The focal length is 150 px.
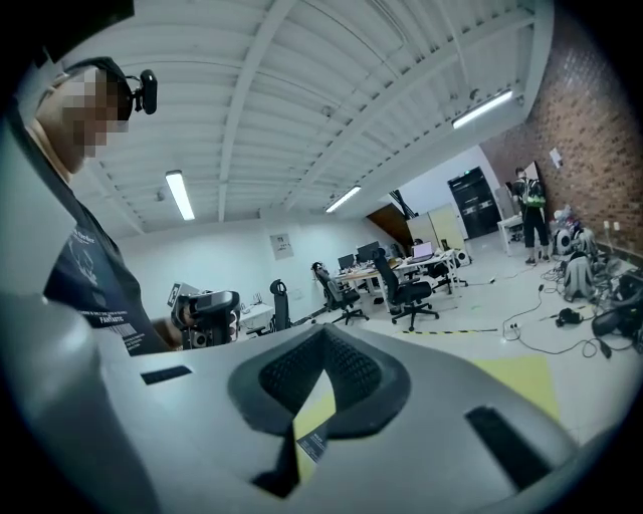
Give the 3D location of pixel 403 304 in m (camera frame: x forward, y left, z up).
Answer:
(2.209, -1.269, -0.813)

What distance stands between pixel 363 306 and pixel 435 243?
367.7cm

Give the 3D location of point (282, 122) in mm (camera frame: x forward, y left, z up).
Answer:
(1494, 501, 1602)

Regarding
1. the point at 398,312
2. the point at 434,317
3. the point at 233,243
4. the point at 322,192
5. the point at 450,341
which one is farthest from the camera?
the point at 322,192

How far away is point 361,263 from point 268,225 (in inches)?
92.72

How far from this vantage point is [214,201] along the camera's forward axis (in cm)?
249.7

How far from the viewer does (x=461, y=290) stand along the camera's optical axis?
194.7cm

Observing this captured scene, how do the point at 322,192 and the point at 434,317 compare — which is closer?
the point at 434,317

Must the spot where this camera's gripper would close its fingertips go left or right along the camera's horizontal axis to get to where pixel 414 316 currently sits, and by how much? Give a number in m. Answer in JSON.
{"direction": "right", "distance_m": 1.171}

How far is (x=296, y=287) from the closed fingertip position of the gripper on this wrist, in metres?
3.52

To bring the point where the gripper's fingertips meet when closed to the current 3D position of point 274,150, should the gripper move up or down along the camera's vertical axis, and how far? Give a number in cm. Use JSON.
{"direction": "up", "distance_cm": 155.5}

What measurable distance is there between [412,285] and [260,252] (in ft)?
9.83

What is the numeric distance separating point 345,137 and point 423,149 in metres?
1.94

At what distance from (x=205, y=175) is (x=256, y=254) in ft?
6.16

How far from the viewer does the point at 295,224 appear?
389.9 cm

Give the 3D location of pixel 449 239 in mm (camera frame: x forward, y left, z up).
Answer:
(4194, -4151, 476)

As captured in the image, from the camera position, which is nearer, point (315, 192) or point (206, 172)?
point (206, 172)

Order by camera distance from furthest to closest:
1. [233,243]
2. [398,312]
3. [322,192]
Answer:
[322,192]
[233,243]
[398,312]

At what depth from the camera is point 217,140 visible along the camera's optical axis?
4.449 feet

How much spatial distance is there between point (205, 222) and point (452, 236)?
6.88 metres

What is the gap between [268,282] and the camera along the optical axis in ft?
10.54

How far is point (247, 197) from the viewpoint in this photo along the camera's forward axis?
2.83 metres

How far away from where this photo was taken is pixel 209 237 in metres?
2.75

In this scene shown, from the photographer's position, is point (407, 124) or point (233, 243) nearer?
point (407, 124)

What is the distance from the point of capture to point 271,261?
3.32 metres

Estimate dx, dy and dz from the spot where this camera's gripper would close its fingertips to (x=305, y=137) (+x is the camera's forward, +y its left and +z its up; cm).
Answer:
(173.2, 24.5, 170.4)

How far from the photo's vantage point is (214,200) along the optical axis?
2.47 m
